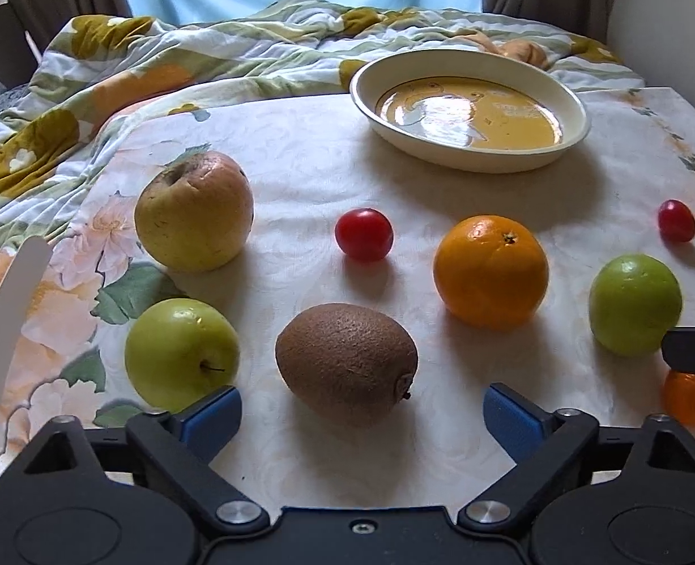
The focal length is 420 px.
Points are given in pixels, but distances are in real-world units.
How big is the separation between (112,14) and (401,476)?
1610mm

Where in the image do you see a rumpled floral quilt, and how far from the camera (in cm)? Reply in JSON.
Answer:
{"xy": [108, 69], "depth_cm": 81.0}

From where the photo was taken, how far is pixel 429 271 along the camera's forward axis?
232 mm

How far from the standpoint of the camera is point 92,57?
0.815 m

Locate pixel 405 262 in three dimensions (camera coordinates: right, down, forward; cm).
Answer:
(3.3, -1.2, 23.8)

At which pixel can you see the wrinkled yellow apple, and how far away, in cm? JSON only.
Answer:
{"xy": [193, 211], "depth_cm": 20.3}

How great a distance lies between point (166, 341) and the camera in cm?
16.3

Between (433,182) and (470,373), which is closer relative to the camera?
(470,373)

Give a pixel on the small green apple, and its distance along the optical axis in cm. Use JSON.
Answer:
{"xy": [182, 355], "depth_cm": 16.4}

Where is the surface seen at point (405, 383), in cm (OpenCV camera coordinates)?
(2.3, 4.1, 16.6)

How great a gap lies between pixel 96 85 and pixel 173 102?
9.80 inches

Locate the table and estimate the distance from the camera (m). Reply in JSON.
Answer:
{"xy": [306, 143], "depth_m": 0.323}

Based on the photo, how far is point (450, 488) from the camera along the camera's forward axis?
0.158 meters

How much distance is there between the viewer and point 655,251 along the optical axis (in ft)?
0.761

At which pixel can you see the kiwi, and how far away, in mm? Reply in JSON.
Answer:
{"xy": [346, 364], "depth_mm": 159}

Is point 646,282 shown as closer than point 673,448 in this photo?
No

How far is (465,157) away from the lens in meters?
0.256

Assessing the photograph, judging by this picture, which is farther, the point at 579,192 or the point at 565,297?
the point at 579,192

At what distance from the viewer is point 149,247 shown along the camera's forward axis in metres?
0.213

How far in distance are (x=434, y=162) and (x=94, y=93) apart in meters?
0.833

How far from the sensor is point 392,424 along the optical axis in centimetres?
17.9

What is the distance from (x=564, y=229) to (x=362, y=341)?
0.168m
